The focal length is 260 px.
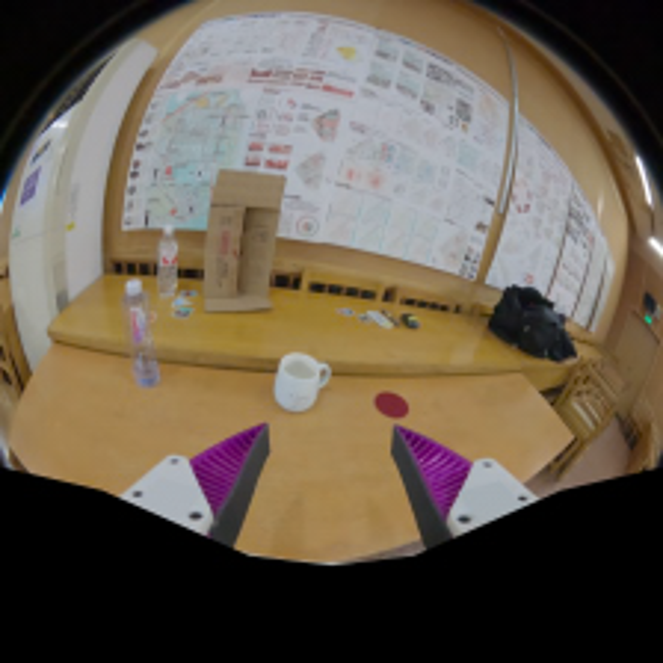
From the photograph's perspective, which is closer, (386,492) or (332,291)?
(386,492)

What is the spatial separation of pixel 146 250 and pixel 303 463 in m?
0.988

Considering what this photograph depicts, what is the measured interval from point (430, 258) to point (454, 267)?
15.7 centimetres

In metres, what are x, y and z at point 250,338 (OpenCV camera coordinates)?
(-0.207, 0.021, 0.633)

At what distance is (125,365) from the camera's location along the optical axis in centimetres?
47.0

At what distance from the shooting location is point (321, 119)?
703 millimetres

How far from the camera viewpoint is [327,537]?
0.300 m

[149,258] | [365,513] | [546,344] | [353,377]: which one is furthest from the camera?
[546,344]

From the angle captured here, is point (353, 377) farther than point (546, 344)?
No

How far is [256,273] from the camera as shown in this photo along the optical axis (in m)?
0.810

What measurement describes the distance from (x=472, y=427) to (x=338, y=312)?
0.571m

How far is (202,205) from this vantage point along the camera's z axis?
2.558 ft

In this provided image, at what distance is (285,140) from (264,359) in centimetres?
75.6

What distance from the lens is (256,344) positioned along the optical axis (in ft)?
2.019

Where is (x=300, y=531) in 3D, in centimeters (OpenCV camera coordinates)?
(-4.8, 30.5, 30.2)

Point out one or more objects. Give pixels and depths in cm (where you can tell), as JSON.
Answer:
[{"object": "water bottle", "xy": [140, 332]}, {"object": "raised wooden shelf", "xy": [297, 297], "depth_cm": 93.1}, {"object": "wooden table", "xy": [179, 415], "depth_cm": 42.3}, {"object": "cardboard box", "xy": [244, 238], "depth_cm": 74.6}, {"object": "white mug", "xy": [300, 380], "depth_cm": 47.2}, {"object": "black bag", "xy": [534, 321], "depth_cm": 92.9}]

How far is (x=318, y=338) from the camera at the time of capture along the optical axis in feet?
2.329

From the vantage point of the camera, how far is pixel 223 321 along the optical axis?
0.674 metres
